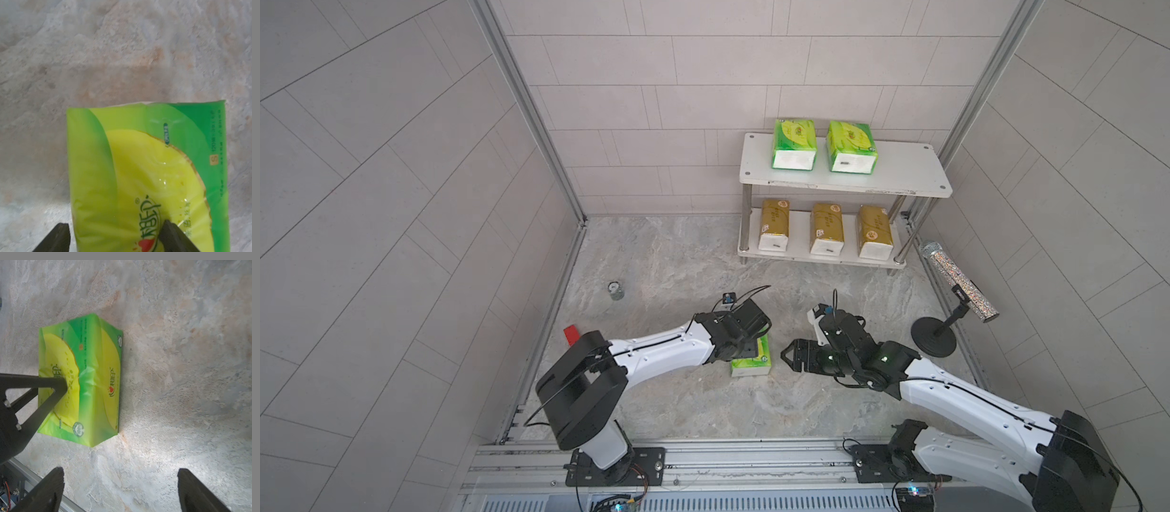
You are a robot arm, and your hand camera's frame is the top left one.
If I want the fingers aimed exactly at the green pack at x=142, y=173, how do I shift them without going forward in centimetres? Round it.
right 1 cm / up 3 cm
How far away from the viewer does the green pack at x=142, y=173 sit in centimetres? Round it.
8 cm
